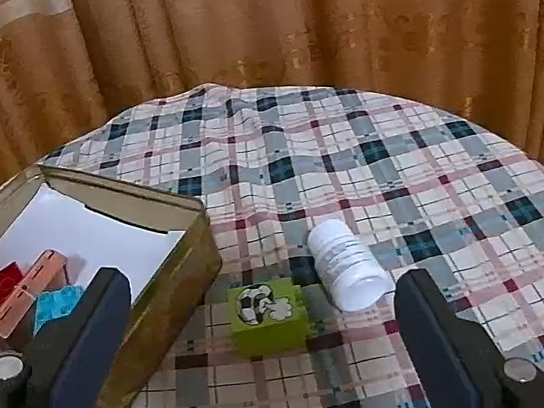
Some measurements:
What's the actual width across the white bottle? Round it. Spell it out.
three centimetres
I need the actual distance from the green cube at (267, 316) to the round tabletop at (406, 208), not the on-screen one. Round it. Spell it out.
fourteen centimetres
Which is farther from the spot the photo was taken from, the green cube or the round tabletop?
the round tabletop
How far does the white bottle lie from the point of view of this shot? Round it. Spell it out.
twenty-six centimetres
